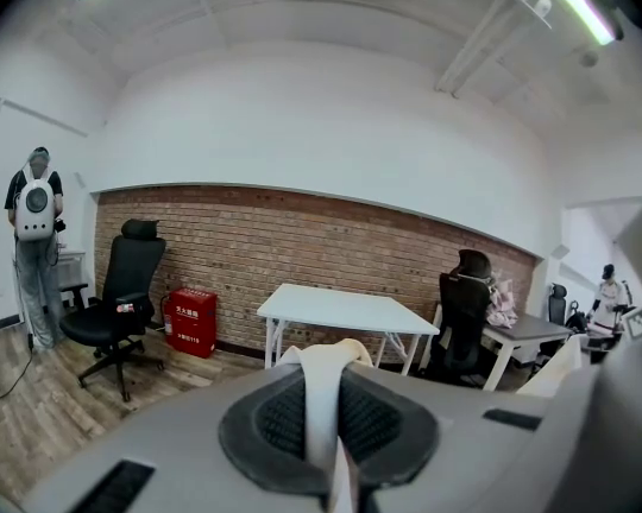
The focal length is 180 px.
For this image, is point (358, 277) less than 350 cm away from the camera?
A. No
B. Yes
B
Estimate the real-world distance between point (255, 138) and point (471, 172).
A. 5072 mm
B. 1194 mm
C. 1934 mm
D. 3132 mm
C
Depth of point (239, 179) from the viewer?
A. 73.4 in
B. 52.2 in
B
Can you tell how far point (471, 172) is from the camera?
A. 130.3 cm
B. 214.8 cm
A
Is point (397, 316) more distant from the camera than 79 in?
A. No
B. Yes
A
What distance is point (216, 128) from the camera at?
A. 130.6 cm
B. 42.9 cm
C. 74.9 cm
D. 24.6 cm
A
